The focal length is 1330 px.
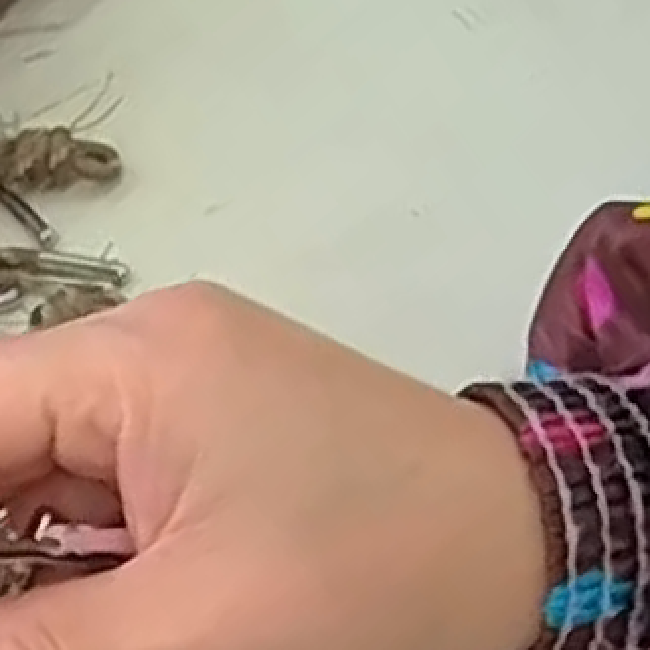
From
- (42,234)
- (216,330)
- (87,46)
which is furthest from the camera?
(87,46)

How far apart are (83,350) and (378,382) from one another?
0.161 ft

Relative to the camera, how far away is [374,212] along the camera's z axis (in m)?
0.385

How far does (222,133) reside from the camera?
15.75 inches

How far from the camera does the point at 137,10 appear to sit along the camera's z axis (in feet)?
1.398

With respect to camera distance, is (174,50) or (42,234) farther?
(174,50)

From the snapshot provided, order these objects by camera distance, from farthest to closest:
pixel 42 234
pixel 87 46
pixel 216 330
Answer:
pixel 87 46
pixel 42 234
pixel 216 330

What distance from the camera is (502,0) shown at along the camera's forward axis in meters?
0.422

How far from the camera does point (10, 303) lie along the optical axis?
1.190ft

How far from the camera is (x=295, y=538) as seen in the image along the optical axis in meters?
0.207

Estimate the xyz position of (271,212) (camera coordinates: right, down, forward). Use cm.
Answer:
(-1.5, -3.2, 38.7)

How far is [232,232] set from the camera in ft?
1.258

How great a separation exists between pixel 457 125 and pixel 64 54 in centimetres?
12.2

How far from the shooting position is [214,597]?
0.206 m

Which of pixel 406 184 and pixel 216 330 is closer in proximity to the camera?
pixel 216 330

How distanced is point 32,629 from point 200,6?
0.867ft

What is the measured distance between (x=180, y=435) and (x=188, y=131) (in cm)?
21.0

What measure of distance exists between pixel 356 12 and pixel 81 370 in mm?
246

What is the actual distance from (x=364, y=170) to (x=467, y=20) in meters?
0.065

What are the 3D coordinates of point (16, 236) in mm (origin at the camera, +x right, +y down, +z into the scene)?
(-85, -25, 378)

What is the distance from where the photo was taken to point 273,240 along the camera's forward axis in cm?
38.2

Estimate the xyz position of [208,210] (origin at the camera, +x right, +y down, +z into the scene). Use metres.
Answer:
(-0.033, -0.033, 0.387)

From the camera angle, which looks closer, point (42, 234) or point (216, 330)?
point (216, 330)
